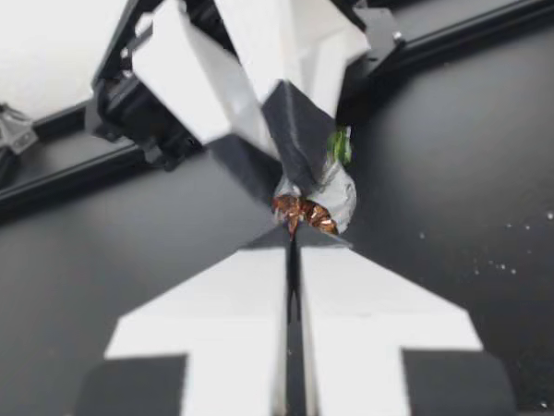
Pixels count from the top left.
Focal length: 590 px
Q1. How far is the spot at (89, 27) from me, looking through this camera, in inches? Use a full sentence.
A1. The range from the camera to the spot at (89, 27) is 32 inches.

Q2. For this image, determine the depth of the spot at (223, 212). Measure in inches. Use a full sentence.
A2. The camera is separated from the spot at (223, 212) by 21 inches.

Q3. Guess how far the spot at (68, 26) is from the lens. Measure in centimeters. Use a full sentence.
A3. The spot at (68, 26) lies at roughly 80 centimeters from the camera.

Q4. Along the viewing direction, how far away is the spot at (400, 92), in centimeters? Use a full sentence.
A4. Along the camera's viewing axis, the spot at (400, 92) is 56 centimeters out.

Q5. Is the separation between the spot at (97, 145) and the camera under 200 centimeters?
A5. Yes

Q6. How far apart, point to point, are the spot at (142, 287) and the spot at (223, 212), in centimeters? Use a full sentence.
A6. The vector from the spot at (142, 287) to the spot at (223, 212) has a length of 9 centimeters.

